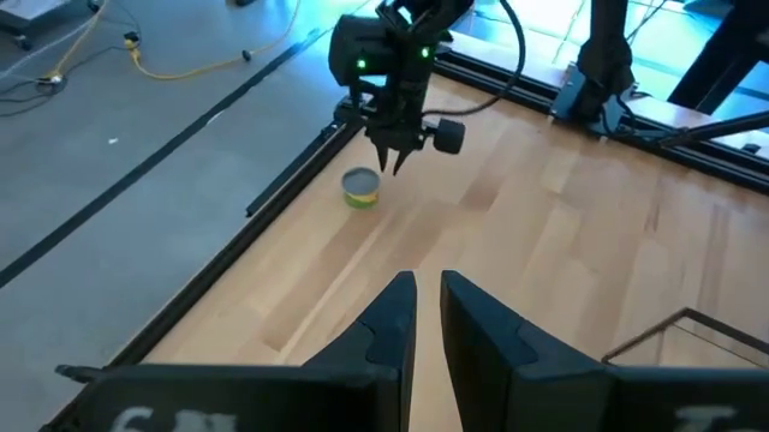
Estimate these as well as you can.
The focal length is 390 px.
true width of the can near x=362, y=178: 6.0 centimetres.
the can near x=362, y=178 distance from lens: 65.4 centimetres.
